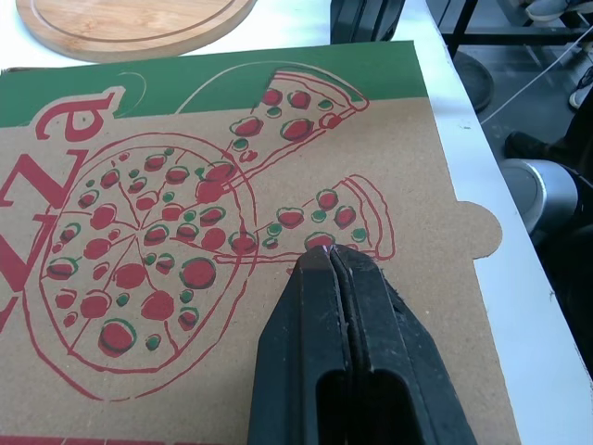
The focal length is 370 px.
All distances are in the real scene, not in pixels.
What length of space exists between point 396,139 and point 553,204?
26.9 cm

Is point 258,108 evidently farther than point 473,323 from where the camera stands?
Yes

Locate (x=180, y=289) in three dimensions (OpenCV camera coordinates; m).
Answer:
(-0.034, 0.019, 0.106)

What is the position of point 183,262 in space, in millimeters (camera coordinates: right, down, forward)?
(-35, 12, 111)

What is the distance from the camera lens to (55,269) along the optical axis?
4.53 inches

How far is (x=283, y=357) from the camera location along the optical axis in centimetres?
6.2

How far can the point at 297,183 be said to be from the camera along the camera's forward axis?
12.2 centimetres

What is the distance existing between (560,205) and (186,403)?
0.354 metres

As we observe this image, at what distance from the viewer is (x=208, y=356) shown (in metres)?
0.094

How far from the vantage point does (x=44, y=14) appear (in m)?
0.276

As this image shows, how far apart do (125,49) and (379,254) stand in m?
0.222

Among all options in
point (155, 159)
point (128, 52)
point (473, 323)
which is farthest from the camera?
point (128, 52)

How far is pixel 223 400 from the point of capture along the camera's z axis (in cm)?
8.7

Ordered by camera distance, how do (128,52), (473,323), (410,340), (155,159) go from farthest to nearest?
(128,52)
(155,159)
(473,323)
(410,340)

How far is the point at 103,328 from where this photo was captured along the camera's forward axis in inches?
4.03

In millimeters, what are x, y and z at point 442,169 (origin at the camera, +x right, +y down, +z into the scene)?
(50, -18, 124)

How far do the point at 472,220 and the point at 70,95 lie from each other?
7.43 inches

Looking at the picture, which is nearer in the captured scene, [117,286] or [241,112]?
[117,286]

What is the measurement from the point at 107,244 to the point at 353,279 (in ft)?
0.285

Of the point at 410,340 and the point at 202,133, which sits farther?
the point at 202,133

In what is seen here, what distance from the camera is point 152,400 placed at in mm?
88

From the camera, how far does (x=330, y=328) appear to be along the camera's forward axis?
0.204 feet
